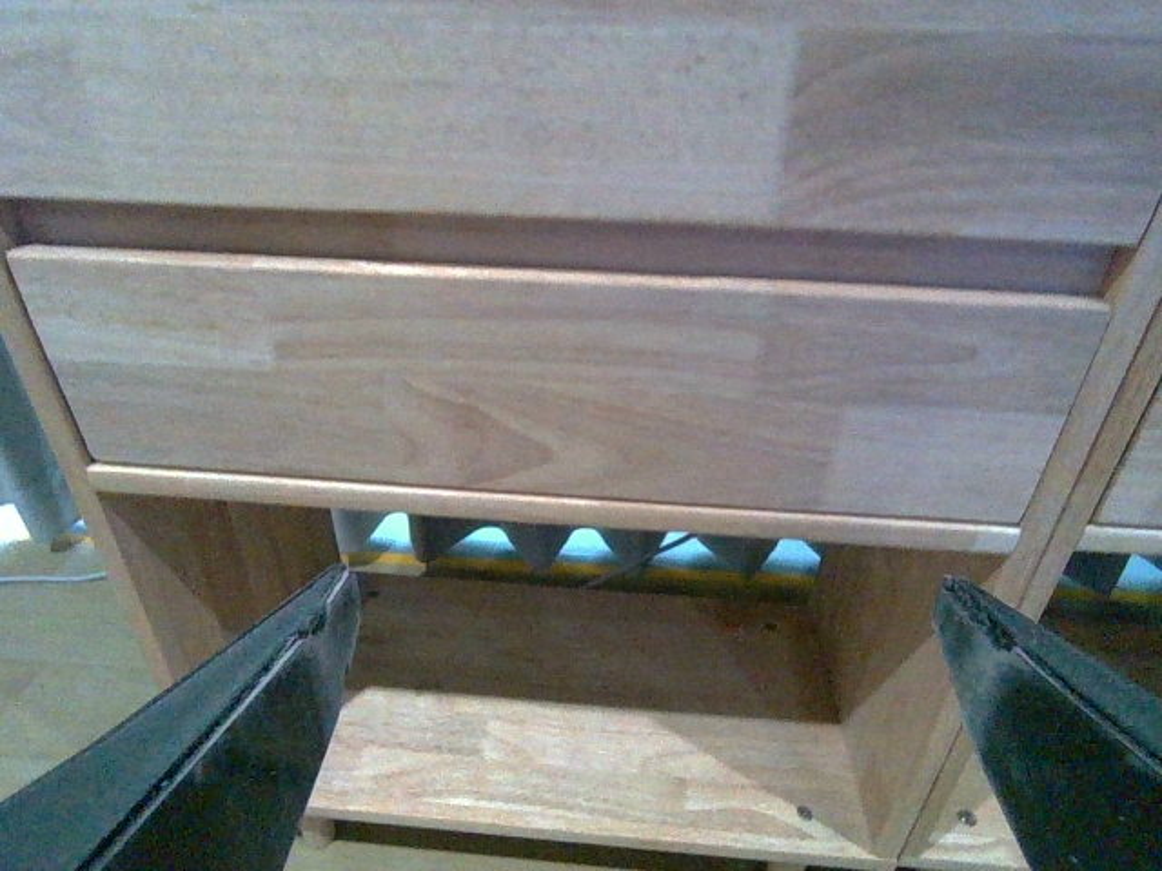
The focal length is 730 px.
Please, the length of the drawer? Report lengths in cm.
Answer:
54.1
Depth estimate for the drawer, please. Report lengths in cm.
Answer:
37.9
